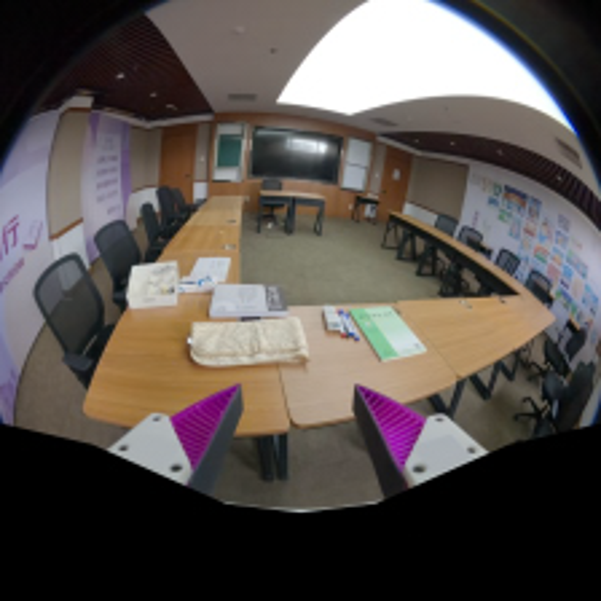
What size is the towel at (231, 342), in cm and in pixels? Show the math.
True size: about 35.0 cm
Edges: (188, 345), (304, 339)
Size in the image = sqrt((304 - 188)^2 + (345 - 339)^2) = 116 px
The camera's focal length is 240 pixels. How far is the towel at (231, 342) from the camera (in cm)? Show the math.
Distance = focal length * true size / size in the image = 240 * 35.0 / 116 = 72.4 cm
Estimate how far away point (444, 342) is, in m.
0.829
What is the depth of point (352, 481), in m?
0.936
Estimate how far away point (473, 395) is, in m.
1.452
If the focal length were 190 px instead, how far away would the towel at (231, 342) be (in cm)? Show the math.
Distance = focal length * true size / size in the image = 190 * 35.0 / 116 = 57.3 cm
